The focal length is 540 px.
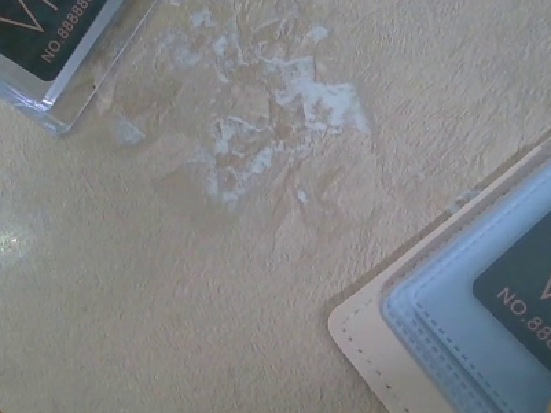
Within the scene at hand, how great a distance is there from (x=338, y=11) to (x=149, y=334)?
0.298ft

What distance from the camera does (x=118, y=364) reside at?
0.130 m

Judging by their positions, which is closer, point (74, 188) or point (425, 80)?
point (425, 80)

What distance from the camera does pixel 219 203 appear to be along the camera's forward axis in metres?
0.131

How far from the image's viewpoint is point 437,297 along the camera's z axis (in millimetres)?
107

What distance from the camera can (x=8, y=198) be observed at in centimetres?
14.8

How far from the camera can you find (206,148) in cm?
13.4

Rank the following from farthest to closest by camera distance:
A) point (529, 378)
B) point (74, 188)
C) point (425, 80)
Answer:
point (74, 188) > point (425, 80) > point (529, 378)

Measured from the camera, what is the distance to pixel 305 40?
132mm

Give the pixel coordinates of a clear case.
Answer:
(73, 76)

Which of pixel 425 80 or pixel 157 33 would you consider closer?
pixel 425 80

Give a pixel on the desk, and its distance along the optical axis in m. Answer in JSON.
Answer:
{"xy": [176, 316], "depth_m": 0.128}

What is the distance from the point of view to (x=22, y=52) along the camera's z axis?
0.434 ft

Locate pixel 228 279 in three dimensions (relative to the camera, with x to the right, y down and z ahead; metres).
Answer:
(-0.011, 0.017, 0.126)

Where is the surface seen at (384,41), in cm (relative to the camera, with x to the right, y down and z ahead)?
(2.5, -3.8, 12.7)

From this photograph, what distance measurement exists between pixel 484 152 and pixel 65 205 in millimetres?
105

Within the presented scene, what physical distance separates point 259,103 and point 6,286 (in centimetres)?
8.4

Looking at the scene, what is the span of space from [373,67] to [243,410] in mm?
85

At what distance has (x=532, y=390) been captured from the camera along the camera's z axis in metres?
0.099
